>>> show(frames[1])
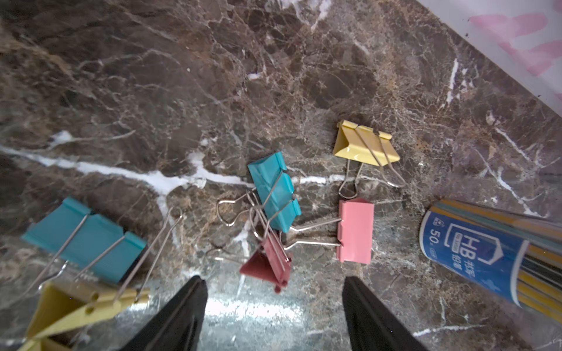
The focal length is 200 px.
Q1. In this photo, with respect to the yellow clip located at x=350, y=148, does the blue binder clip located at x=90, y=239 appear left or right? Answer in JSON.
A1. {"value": "left"}

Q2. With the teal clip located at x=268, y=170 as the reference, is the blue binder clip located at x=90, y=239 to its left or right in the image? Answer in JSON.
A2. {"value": "left"}

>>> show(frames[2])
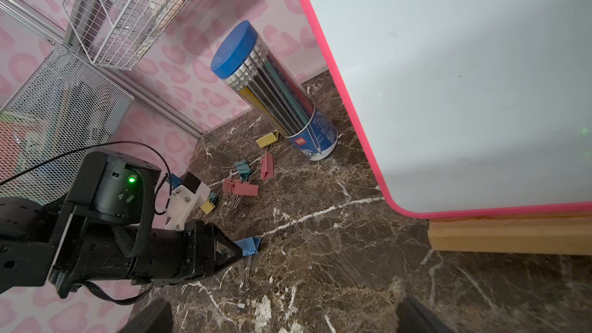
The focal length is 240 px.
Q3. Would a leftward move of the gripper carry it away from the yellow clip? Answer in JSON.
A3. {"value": false}

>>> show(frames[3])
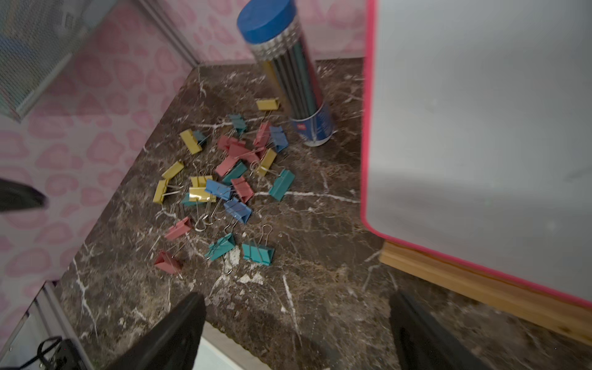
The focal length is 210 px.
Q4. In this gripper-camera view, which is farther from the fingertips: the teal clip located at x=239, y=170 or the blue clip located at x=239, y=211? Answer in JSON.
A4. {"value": "teal clip"}

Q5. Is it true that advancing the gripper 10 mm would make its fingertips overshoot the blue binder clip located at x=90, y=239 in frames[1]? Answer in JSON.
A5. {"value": false}

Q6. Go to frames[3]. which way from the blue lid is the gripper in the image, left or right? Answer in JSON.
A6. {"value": "right"}

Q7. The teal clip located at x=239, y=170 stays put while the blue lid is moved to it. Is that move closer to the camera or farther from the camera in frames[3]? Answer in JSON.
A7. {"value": "farther"}

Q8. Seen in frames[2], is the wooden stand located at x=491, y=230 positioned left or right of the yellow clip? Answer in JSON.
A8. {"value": "right"}

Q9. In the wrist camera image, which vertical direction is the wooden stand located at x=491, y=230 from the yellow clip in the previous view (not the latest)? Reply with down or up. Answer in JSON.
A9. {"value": "down"}

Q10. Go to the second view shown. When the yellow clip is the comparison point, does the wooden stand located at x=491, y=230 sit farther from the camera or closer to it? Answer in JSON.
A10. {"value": "closer"}

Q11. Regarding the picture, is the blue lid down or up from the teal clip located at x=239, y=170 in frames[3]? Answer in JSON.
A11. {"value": "up"}

